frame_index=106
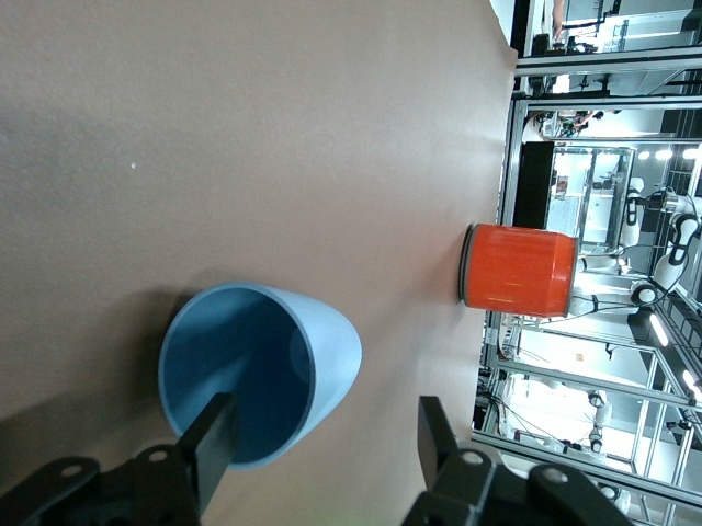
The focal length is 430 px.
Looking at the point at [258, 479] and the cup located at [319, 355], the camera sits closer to the cup located at [319, 355].
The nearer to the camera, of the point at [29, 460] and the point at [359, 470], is the point at [29, 460].
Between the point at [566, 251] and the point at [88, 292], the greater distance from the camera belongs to the point at [566, 251].
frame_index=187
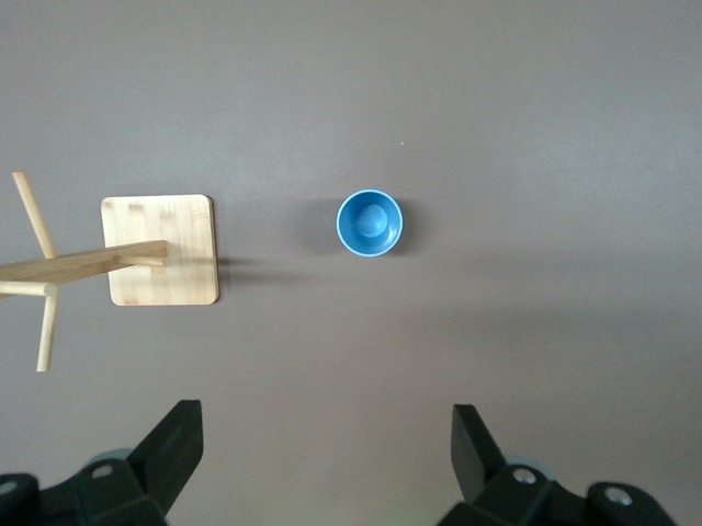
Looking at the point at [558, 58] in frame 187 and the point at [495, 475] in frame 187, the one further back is the point at [558, 58] in frame 187.
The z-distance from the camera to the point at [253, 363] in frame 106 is 0.231 metres.
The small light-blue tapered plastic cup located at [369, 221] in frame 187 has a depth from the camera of 0.588 metres.
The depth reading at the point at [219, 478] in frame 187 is 0.666 metres.
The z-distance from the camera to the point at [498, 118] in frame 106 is 1.075 metres.
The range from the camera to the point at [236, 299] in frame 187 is 0.625 metres.
